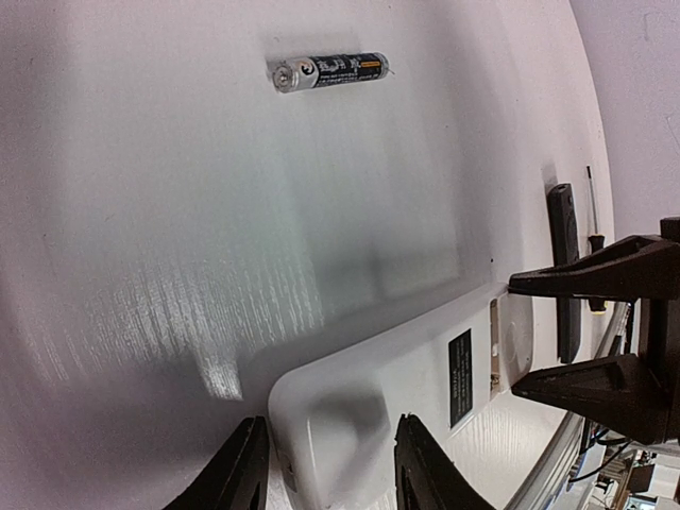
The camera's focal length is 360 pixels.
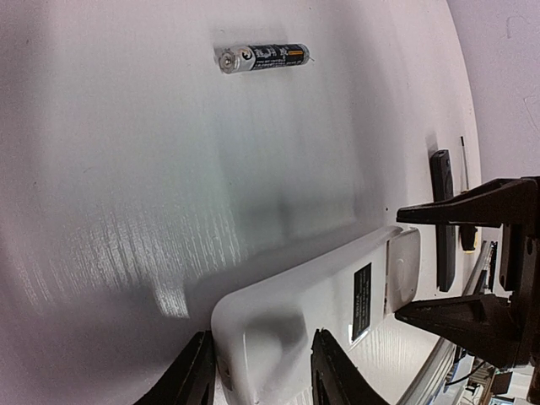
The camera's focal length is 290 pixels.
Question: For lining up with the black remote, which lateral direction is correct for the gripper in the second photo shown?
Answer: right

